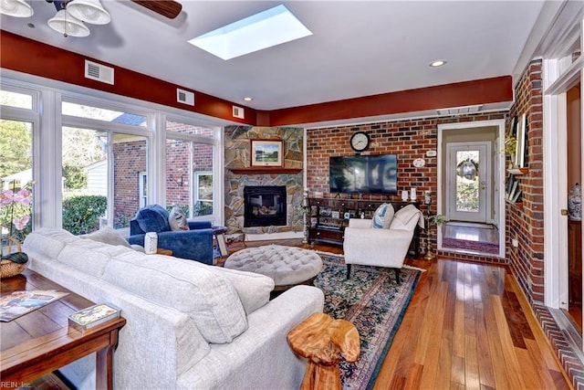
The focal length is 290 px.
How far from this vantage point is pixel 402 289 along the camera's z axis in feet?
10.2

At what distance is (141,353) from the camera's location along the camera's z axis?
1070 millimetres

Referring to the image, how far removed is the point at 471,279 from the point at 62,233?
13.1 ft

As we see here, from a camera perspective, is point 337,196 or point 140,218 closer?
point 140,218

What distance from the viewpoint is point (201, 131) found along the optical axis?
5008 mm

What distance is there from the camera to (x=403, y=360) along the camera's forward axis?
1920 millimetres

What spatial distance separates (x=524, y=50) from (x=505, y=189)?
2.07 metres

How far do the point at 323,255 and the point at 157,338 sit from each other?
3.60 m

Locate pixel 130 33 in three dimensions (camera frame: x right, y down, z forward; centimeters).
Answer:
(-136, -136, 244)

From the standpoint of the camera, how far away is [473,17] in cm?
219

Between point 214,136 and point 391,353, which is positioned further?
point 214,136

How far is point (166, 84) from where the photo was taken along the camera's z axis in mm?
3666

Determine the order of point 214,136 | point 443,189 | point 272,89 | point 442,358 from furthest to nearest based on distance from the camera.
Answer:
point 443,189 → point 214,136 → point 272,89 → point 442,358

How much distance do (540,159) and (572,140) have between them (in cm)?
41

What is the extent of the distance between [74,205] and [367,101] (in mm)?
4067

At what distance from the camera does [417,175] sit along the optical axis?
15.3 feet

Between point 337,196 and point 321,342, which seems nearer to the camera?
point 321,342

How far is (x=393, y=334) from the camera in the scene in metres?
2.22

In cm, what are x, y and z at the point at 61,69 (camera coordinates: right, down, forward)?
(-218, -118, 274)

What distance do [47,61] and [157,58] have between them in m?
0.93

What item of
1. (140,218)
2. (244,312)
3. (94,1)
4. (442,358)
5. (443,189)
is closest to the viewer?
(244,312)

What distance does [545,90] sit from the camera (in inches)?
97.7

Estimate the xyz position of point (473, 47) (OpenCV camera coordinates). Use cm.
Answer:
(168, -137, 269)
